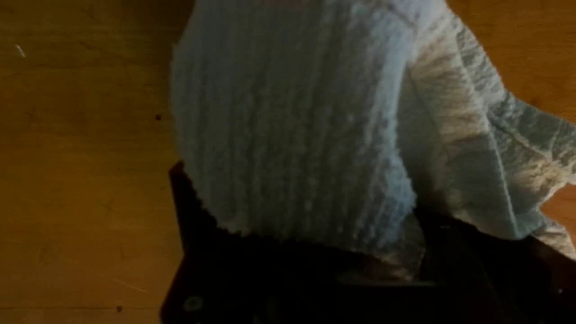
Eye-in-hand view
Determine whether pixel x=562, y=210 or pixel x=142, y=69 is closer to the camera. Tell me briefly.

Pretty sure it's pixel x=142, y=69.

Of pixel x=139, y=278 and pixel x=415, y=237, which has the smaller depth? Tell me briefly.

I'd say pixel x=415, y=237.

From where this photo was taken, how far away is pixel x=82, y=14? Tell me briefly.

It's 22.2 cm away.

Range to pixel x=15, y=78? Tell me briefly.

The camera is 23.2 cm from pixel x=15, y=78.

